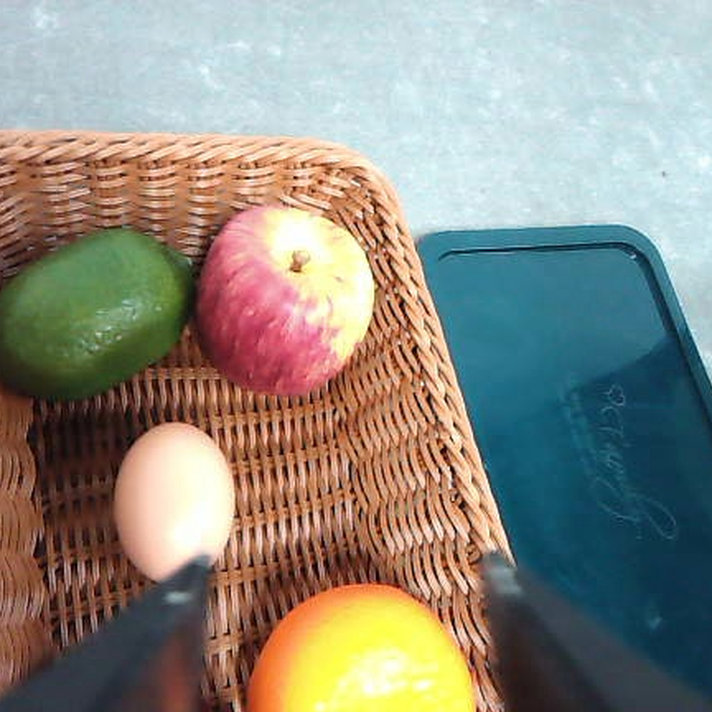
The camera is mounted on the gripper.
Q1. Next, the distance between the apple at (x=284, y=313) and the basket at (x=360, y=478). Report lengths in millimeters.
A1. 90

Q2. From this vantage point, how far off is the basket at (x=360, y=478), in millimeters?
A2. 329

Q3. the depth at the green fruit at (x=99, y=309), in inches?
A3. 10.6

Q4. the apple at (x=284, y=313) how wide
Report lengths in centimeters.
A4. 6.6

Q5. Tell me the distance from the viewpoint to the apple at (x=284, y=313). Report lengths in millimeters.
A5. 277

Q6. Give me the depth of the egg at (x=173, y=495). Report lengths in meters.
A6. 0.268

